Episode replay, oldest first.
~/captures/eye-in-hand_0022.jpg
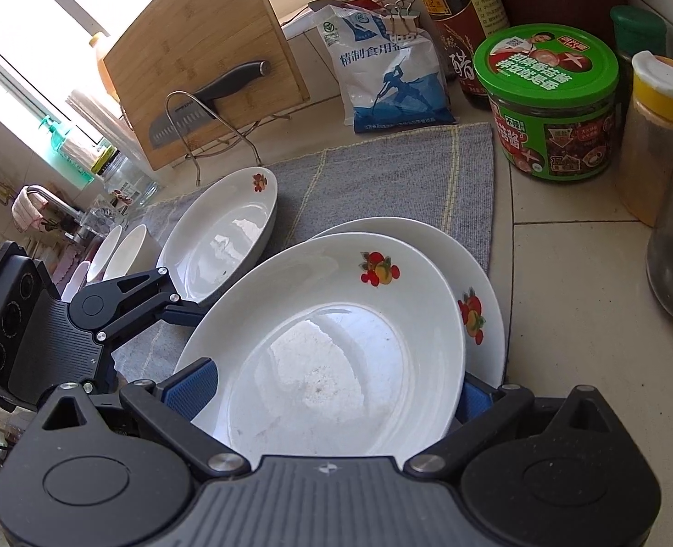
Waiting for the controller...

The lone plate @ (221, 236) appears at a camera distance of 0.37 m.
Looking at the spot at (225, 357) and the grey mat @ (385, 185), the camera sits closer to the spot at (225, 357).
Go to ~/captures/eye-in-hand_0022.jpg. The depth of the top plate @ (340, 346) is 0.17 m.
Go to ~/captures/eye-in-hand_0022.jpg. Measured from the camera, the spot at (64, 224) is 1.02 m away.
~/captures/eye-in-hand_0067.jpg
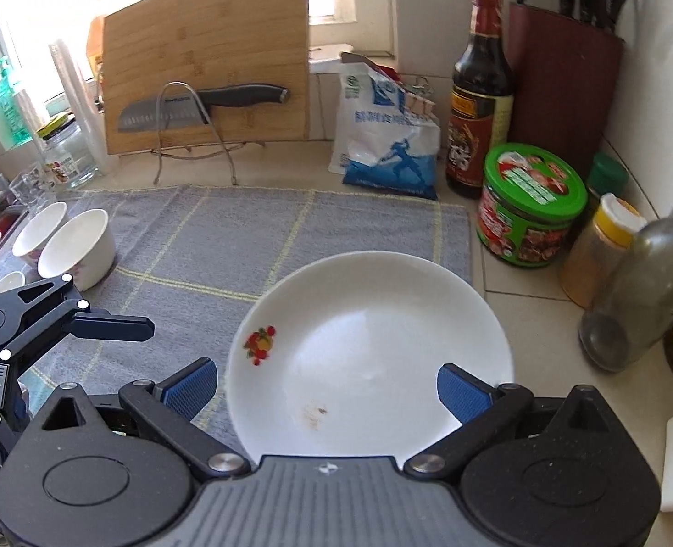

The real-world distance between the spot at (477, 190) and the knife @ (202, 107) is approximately 0.35 m.
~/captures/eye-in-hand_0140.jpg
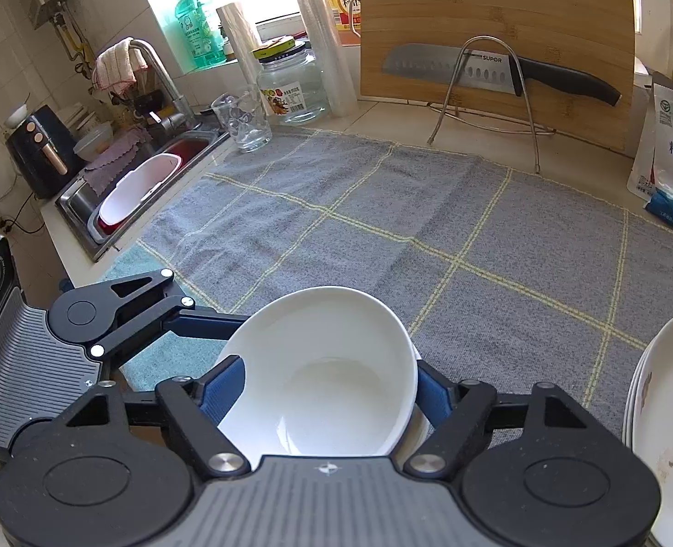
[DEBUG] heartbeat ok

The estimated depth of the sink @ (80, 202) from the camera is 0.83 m.
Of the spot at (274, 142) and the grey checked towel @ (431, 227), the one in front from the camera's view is the grey checked towel @ (431, 227).
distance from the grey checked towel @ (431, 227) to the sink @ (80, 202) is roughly 1.04 m
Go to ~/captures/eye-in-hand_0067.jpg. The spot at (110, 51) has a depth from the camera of 0.37 m.
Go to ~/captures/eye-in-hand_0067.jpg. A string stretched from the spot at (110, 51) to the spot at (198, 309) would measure 0.46 m.
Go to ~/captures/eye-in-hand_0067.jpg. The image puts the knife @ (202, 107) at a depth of 0.37 m.
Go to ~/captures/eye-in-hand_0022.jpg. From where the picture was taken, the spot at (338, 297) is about 0.19 m away.
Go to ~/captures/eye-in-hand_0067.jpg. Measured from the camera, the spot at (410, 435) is 0.20 m away.
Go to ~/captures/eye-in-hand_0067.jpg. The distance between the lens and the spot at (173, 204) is 0.42 m.
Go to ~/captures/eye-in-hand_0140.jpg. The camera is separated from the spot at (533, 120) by 0.31 m.
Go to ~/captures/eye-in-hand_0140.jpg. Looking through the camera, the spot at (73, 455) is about 0.05 m away.
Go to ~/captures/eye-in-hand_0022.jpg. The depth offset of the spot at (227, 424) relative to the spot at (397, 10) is -0.09 m.
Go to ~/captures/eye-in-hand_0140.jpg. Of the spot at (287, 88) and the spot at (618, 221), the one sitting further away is the spot at (287, 88).
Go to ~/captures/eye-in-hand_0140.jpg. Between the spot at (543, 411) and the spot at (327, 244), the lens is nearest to the spot at (543, 411).
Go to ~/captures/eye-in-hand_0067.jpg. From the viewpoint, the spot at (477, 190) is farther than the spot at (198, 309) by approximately 0.06 m.
